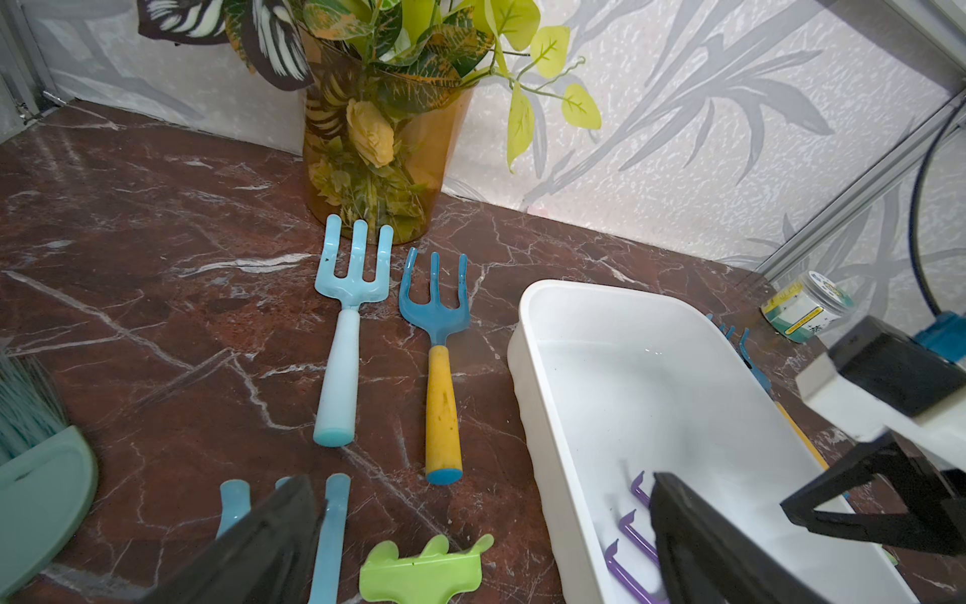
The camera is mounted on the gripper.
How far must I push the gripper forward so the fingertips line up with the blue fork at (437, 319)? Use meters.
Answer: approximately 0.219 meters
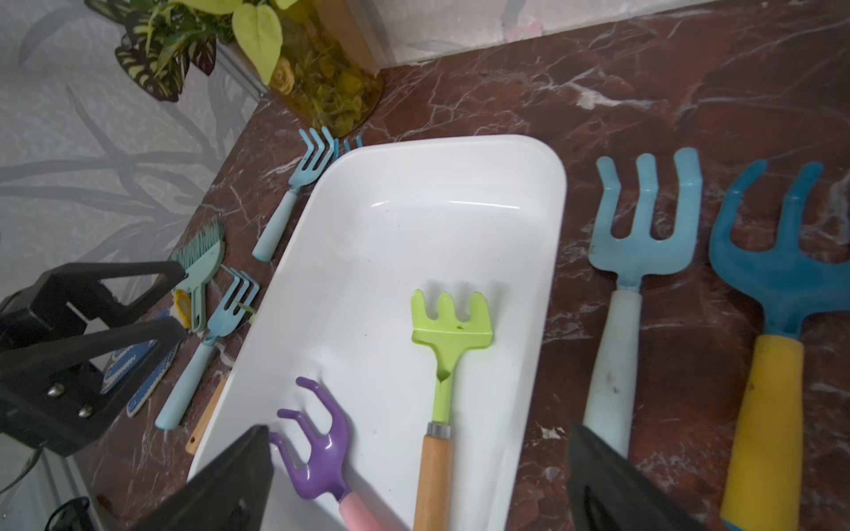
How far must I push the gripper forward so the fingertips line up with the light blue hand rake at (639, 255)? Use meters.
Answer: approximately 0.141 meters
